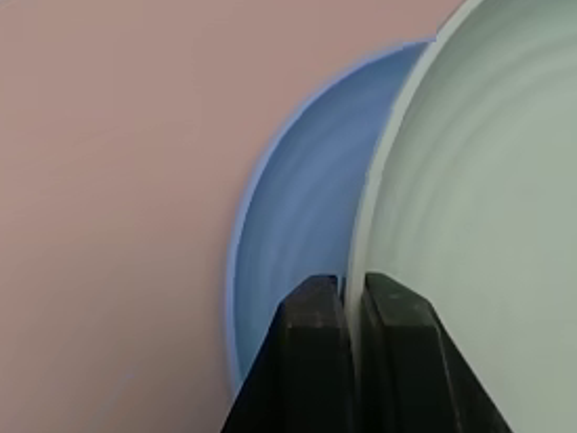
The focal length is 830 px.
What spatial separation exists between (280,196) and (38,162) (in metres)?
0.070

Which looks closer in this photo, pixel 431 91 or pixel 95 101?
pixel 431 91

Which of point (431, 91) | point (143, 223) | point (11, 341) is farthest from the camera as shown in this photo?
point (143, 223)

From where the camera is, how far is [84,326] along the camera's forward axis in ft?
0.693

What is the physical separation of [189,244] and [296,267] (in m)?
0.032

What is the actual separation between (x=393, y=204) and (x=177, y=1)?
0.161 metres

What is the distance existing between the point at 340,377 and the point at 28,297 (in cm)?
13.7

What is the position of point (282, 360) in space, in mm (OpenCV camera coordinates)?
(-1, 17, 99)

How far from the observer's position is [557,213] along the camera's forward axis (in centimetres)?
16.4

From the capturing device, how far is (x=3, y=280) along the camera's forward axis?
21.2cm

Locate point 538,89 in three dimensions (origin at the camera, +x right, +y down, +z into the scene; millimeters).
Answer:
(49, -25, 165)

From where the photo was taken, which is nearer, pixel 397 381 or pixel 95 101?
pixel 397 381

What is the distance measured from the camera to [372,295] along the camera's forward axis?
0.381 ft

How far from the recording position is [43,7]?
0.263 m

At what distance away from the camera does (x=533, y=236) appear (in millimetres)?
162

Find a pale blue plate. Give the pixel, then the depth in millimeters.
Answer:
[301, 200], 229 millimeters

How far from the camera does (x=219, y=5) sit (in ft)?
0.924

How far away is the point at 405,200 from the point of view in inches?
5.84
